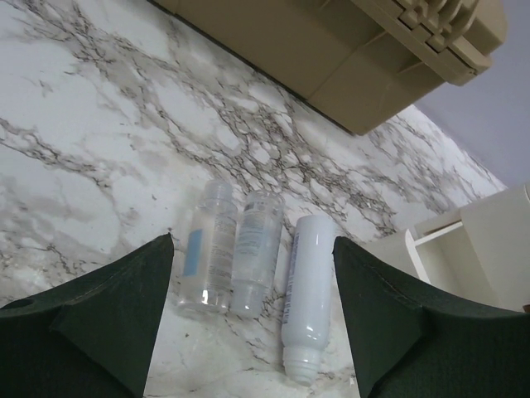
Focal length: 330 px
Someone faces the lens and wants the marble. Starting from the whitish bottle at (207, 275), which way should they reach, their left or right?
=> right
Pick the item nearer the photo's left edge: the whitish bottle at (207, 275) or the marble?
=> the marble
